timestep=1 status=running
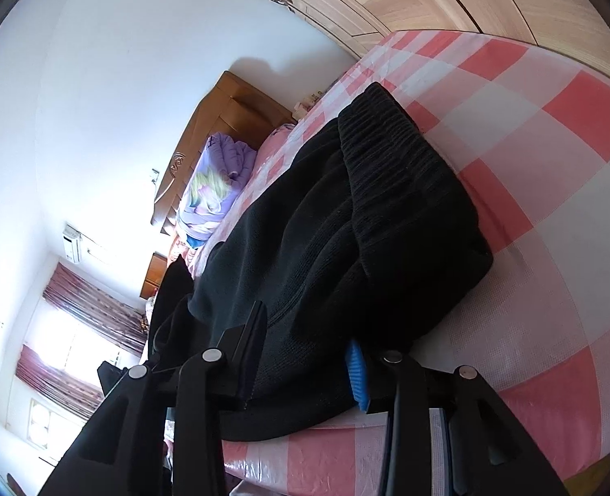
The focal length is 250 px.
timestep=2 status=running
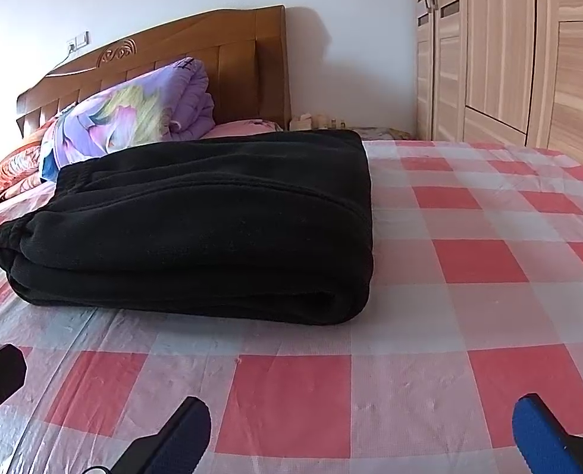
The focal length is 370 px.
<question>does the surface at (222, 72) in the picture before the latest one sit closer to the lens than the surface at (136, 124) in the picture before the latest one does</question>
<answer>yes</answer>
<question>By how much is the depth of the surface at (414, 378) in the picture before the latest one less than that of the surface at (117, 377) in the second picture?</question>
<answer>12 cm</answer>
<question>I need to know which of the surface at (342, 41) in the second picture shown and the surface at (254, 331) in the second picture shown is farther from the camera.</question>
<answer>the surface at (342, 41) in the second picture shown</answer>
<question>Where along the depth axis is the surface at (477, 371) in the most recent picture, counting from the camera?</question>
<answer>15 cm</answer>
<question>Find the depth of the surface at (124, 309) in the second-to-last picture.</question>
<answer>377 cm</answer>
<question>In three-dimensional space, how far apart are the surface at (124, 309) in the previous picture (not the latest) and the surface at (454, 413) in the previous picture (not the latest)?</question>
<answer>522 cm</answer>
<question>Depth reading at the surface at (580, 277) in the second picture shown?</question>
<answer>20 cm</answer>
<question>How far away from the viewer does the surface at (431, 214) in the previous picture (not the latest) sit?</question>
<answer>8 cm</answer>
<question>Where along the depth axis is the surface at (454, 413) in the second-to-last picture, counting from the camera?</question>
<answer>5 cm</answer>
